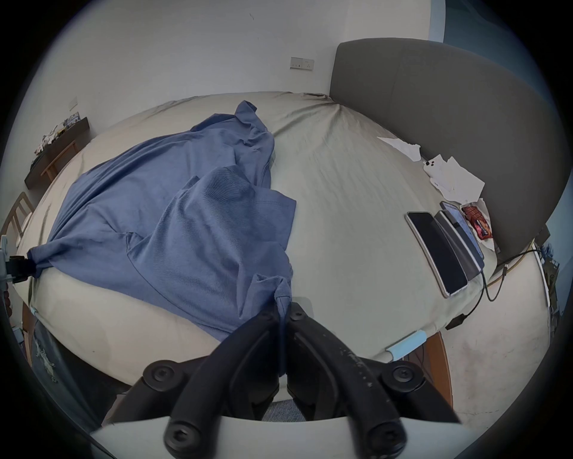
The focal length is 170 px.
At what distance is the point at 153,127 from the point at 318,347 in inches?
33.20

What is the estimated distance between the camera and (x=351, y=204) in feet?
0.808

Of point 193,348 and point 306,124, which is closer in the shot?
point 193,348

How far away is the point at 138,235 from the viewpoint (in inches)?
6.67

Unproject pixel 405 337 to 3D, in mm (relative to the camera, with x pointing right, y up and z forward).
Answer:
(129, -117, 129)

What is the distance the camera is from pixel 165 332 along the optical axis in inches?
4.67

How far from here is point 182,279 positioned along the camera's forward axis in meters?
0.134

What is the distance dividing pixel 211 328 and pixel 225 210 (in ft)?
0.382

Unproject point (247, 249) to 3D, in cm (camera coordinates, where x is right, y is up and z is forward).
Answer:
(-3.7, -1.8, 15.7)

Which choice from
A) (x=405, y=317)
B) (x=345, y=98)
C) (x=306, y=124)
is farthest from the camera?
(x=345, y=98)

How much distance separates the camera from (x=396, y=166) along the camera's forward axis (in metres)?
0.360

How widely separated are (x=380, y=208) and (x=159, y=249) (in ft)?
1.014

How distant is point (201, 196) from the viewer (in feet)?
0.519

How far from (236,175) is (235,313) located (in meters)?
0.152

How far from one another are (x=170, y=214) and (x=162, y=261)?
5.4 cm

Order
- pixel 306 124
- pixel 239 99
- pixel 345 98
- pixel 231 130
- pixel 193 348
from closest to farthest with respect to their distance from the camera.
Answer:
pixel 193 348
pixel 231 130
pixel 306 124
pixel 239 99
pixel 345 98

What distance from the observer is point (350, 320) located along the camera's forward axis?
0.476 ft

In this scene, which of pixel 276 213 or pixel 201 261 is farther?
pixel 276 213

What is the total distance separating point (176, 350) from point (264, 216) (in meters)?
0.175

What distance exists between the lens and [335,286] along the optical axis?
0.546ft

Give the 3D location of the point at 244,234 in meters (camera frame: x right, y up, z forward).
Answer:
(-0.043, -0.004, 0.168)

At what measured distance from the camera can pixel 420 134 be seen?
433 mm

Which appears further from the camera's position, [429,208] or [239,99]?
[239,99]
